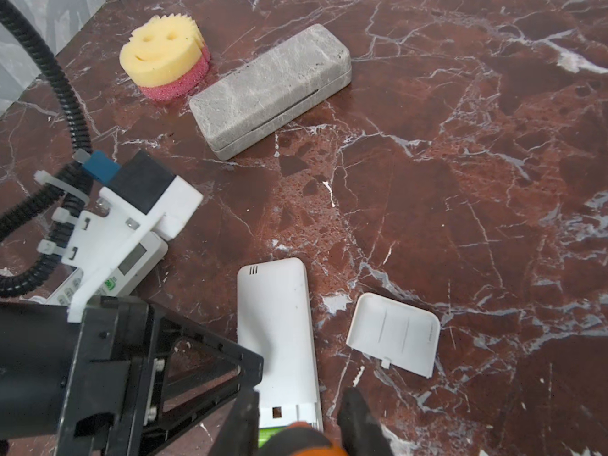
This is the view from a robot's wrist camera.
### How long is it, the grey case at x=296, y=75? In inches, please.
It's 6.2 in long.

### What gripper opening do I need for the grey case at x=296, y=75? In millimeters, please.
I'd estimate 72 mm.

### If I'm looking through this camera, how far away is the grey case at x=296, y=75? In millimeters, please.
Close to 299 mm.

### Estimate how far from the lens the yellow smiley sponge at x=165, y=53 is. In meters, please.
That's 0.357 m.

